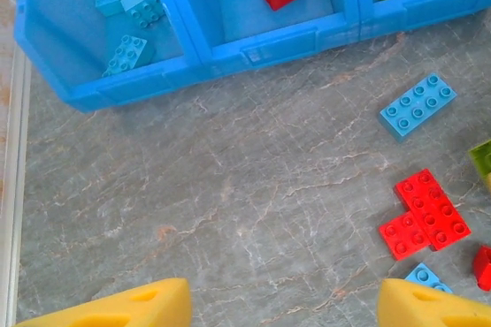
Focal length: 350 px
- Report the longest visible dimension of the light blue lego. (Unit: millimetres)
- Roughly 67 mm.
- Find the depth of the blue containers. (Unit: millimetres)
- Roughly 328 mm from the viewpoint.
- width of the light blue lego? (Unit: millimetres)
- About 31 mm, judging by the image.
